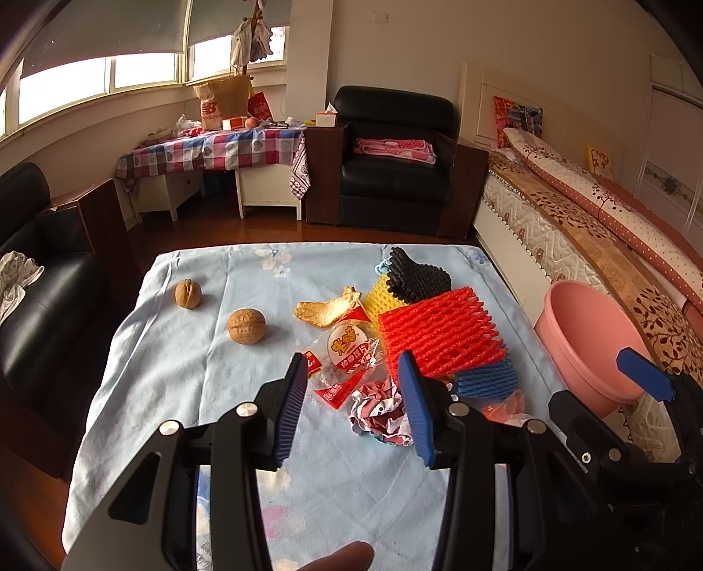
1. Is the point at <569, 381> in excess of 0.5 meters from the lens?
(A) No
(B) Yes
(A) No
2. Calculate the distance from the point at <461, 135> to the point at <160, 238>.
(A) 0.24 meters
(B) 0.49 meters
(C) 2.07 meters
(D) 1.01 meters
(C) 2.07 meters
3. What distance separates the point at <160, 238> from the camera?
(A) 1.31 meters
(B) 0.81 meters
(A) 1.31 meters
4. Is the point at <351, 371> nearer the camera than the point at <361, 181>, or is it the reverse?
(A) the point at <361, 181>
(B) the point at <351, 371>
(B) the point at <351, 371>
5. The point at <361, 181> and the point at <309, 110>: distance?
(A) 0.47 meters
(B) 0.84 meters
(B) 0.84 meters
6. What's the depth of the point at <216, 198> in this frame?
(A) 0.87 meters
(B) 1.74 meters
(C) 0.43 meters
(B) 1.74 meters
